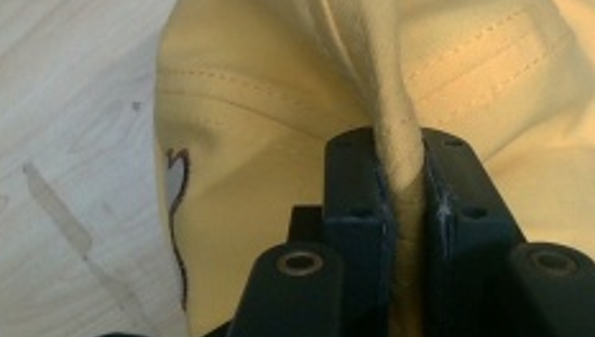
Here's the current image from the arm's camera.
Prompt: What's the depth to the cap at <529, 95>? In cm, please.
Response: Approximately 13.3 centimeters

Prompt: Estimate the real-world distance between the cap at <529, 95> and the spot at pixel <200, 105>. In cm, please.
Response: Approximately 8.3 centimeters

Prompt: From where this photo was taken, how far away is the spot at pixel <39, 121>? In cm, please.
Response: Approximately 29.5 centimeters

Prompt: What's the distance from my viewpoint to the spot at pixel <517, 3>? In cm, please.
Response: Approximately 13.8 centimeters

